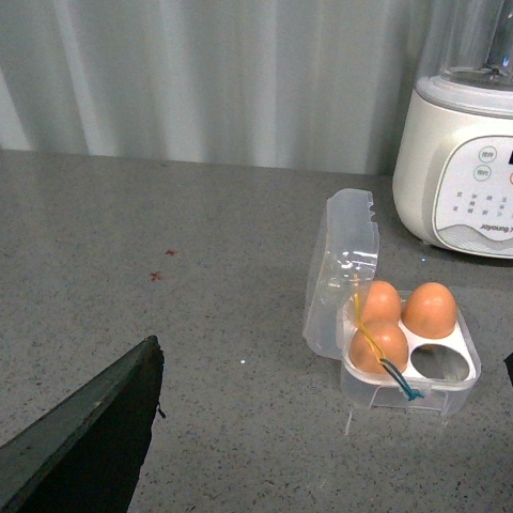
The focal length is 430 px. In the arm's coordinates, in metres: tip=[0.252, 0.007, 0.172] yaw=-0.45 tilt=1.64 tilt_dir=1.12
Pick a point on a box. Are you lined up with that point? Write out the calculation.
Box: at (426, 399)
Spot straight below the gripper: below the image
Error right in the image ≈ 0.088 m
Error up in the image ≈ 0.147 m
Image right, in the arm's axes = (cos(yaw), sin(yaw)) = (cos(-0.45), sin(-0.45)) = (0.900, -0.435)
Image up, in the arm's axes = (-sin(yaw), cos(yaw)) = (0.435, 0.900)
Move = error right × image right + error up × image up = 0.088 × (0.900, -0.435) + 0.147 × (0.435, 0.900) = (0.143, 0.094) m
Goal = tip + move = (0.252, 0.007) + (0.143, 0.094) = (0.395, 0.101) m
Distance to move = √(0.143² + 0.094²) = 0.171 m
Lined up (within 0.02 m)? 0.171 ≥ 0.02, so no
